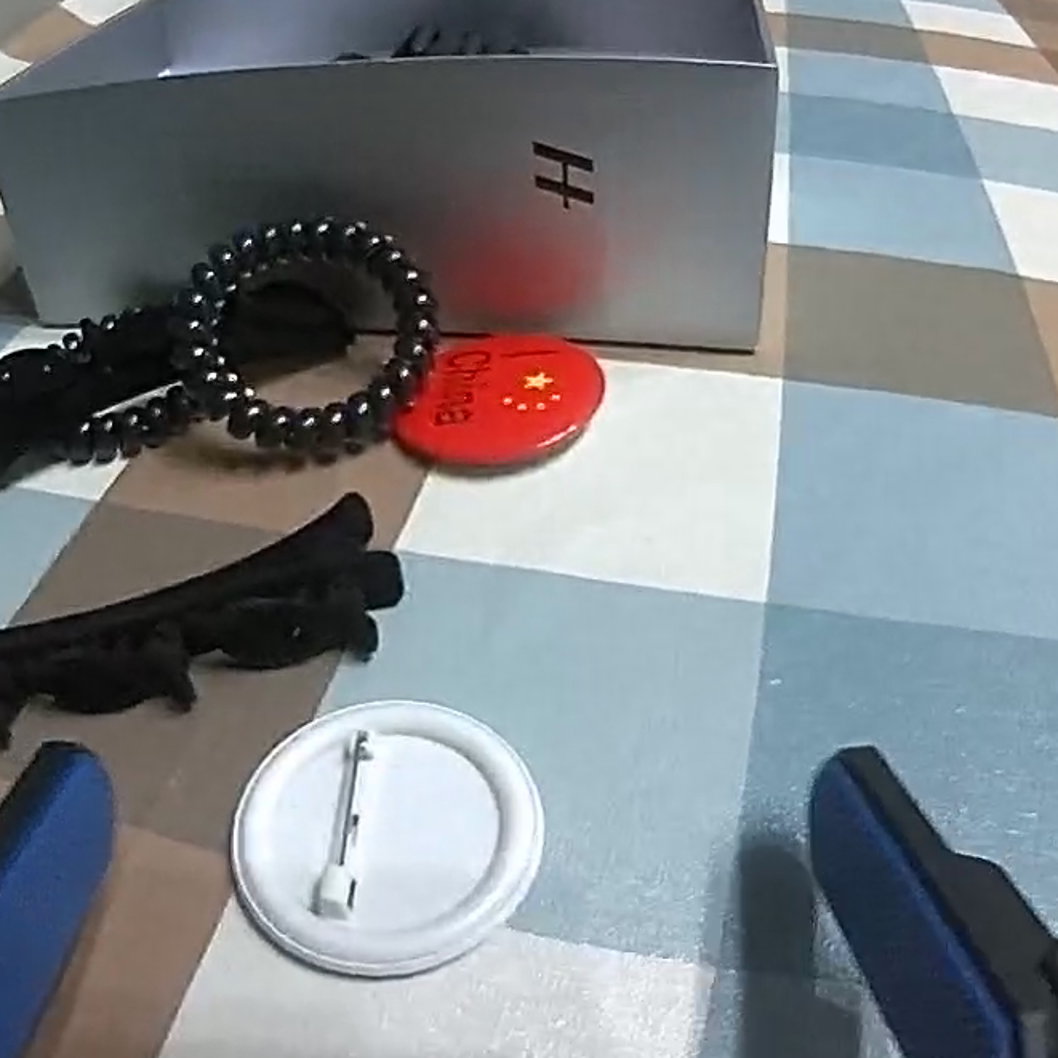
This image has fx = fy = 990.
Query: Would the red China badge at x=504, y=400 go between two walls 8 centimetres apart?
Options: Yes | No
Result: Yes
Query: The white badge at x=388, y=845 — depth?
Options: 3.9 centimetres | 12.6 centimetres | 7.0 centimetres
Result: 12.6 centimetres
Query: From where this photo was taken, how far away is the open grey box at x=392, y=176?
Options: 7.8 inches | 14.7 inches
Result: 7.8 inches
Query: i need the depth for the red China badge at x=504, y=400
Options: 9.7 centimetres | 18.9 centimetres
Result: 18.9 centimetres
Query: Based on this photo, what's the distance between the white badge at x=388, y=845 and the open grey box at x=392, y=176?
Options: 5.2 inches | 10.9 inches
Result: 5.2 inches
